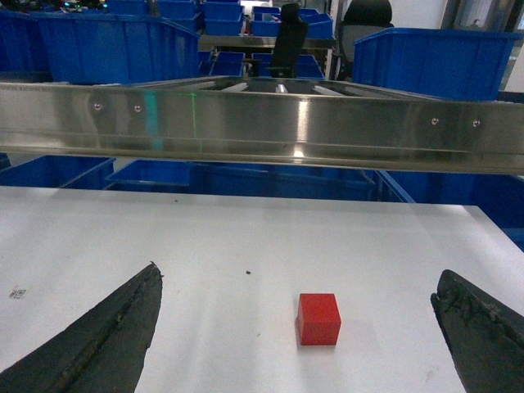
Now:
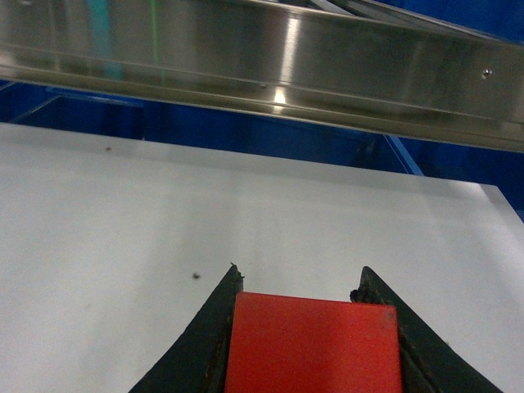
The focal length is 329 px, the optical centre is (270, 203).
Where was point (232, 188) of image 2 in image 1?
[267, 219]
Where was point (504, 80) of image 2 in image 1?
[449, 124]
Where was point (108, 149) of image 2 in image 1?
[175, 201]
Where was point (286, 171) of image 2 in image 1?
[306, 206]
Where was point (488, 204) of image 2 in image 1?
[469, 218]
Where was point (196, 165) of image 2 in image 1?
[239, 207]
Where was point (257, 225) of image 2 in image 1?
[288, 240]
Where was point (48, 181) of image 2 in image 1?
[139, 222]
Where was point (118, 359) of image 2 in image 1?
[203, 319]
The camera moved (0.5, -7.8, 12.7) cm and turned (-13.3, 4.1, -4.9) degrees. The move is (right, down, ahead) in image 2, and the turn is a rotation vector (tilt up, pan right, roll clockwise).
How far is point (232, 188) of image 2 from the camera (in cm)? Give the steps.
Match in image 1: (267, 219)
Lens distortion: small
Corrected for the turn = (267, 219) rotated by (13.3, -4.1, 4.9) degrees = (245, 141)
Disparity in y = 141 − 188 = -47 px
Pixels from centre = 141 − 203 = -62 px
Depth = (focal length × move down − pixels from centre × move ahead) ÷ disparity = (329 × (-7.8) − (-62) × 12.7) ÷ (-47) = (-2566.2 − (-787.4)) ÷ (-47) = -1778.8 ÷ (-47) = 37.8 cm
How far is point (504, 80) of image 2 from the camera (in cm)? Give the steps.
Match in image 1: (449, 124)
Lens distortion: small
Corrected for the turn = (449, 124) rotated by (13.3, -4.1, 4.9) degrees = (442, 58)
Disparity in x = 442 − 504 = -62 px
Pixels from centre = 442 − 270 = 172 px
Depth = (focal length × move right − pixels from centre × move ahead) ÷ disparity = (329 × 0.5 − 172 × 12.7) ÷ (-62) = (164.5 − 2184.4) ÷ (-62) = -2019.9 ÷ (-62) = 32.6 cm
